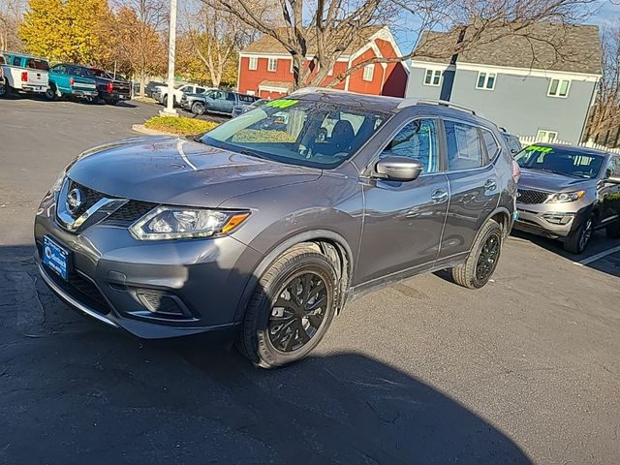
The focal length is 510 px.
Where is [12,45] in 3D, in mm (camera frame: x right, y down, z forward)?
(-34426, -21663, 58562)

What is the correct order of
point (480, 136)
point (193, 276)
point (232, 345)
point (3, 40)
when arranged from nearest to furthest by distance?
point (193, 276) → point (232, 345) → point (480, 136) → point (3, 40)

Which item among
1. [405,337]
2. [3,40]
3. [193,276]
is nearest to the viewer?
[193,276]

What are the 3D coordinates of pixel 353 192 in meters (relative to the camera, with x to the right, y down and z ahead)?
(0.30, -0.28, 3.51)

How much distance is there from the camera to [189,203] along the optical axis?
9.12 ft

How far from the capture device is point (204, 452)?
8.25ft

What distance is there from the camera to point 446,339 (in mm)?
4227

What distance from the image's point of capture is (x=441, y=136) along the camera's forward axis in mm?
4512

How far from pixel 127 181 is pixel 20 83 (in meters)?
22.6

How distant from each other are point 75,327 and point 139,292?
1.06m

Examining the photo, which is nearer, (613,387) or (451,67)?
(613,387)

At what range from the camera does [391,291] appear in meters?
5.16

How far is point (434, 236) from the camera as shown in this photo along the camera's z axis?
443 cm

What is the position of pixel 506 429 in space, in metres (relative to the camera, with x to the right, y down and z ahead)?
(1.19, 1.20, 3.08)

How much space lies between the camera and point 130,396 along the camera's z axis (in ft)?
9.37

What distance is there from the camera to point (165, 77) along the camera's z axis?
50.1 m

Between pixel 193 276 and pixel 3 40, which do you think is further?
pixel 3 40

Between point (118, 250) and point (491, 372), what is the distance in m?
2.76

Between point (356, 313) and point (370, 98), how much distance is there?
6.28ft

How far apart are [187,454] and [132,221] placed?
125 centimetres

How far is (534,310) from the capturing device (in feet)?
17.3

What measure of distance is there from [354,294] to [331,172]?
955mm

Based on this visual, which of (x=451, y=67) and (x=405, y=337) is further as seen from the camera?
(x=451, y=67)
